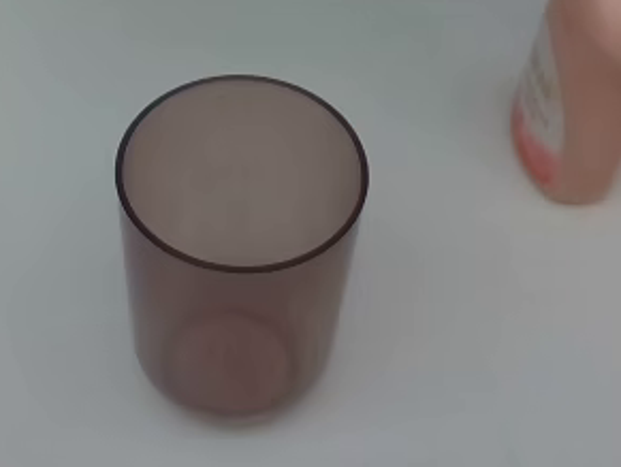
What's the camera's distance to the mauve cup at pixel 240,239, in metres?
0.414 metres
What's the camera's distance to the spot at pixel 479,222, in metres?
0.474 metres
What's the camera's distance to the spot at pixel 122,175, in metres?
0.353 metres
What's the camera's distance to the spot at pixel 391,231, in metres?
0.469 metres
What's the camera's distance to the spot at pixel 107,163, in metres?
0.475 metres
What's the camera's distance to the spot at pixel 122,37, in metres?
0.513 metres
